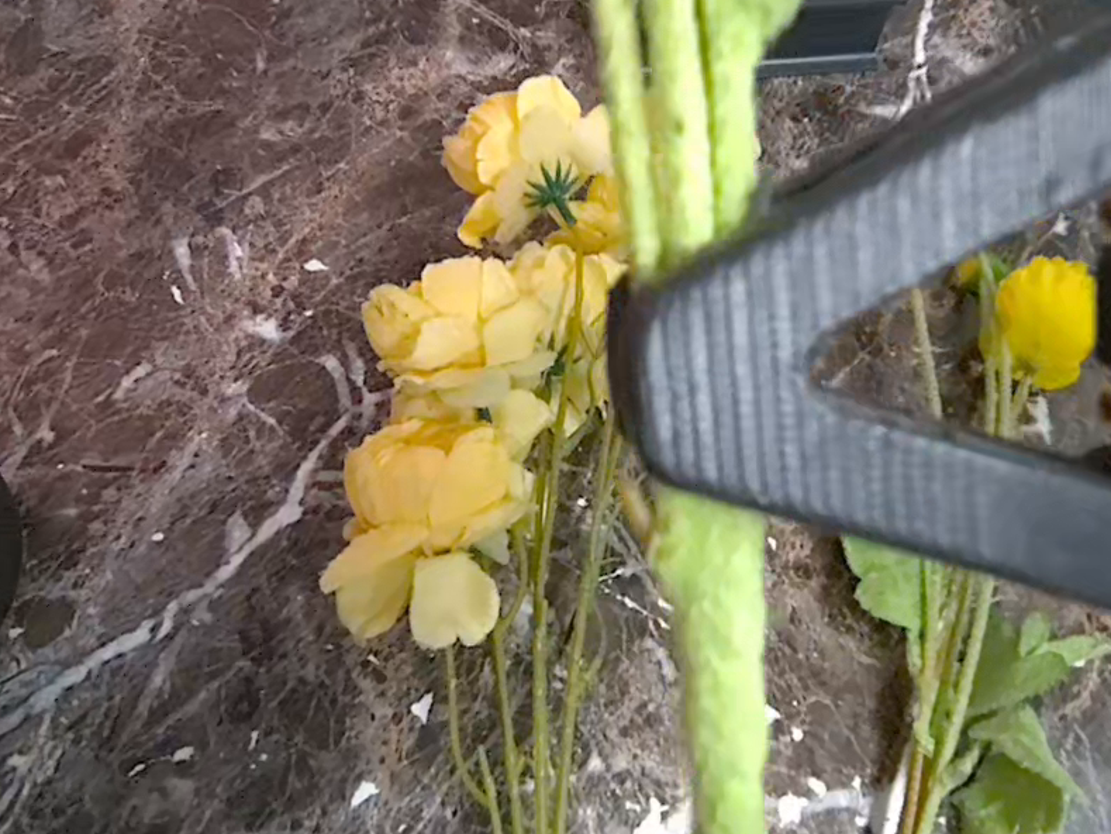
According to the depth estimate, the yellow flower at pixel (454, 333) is 28.7 centimeters from the camera.
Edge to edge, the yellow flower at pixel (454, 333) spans 4.8 centimeters.
